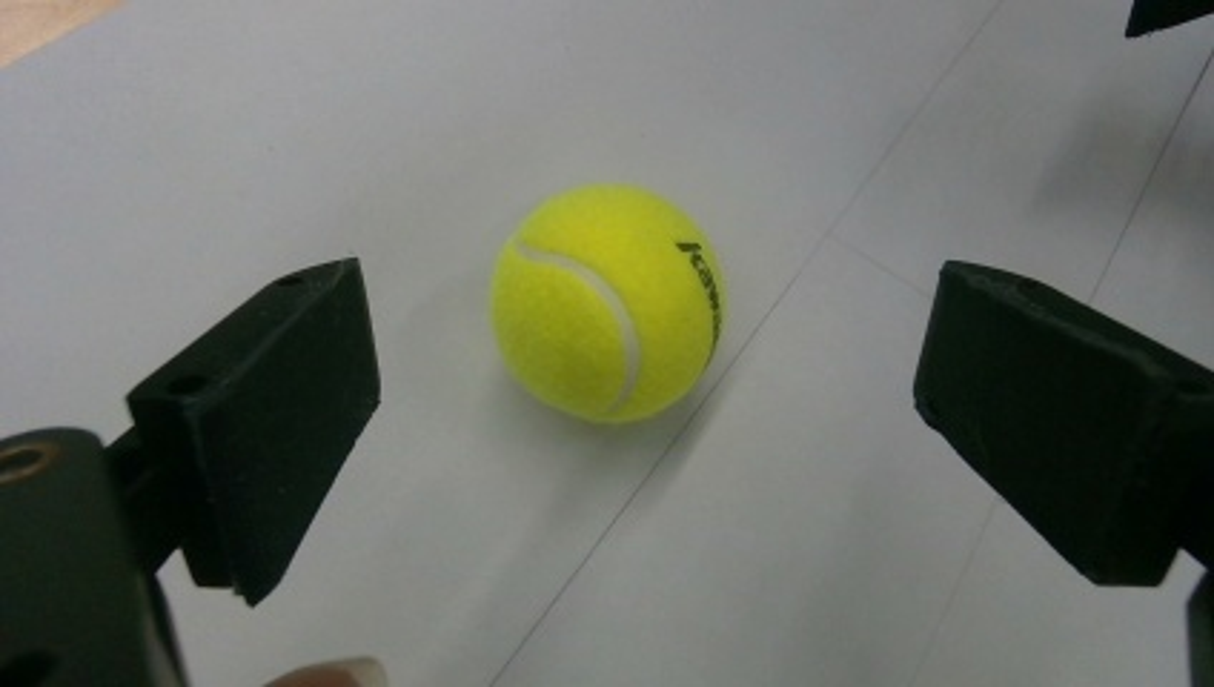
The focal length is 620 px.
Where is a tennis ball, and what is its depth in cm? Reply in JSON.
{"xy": [608, 287], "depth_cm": 14.6}
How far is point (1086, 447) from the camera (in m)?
0.068
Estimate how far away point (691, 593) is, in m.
0.176
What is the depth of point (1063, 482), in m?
0.070
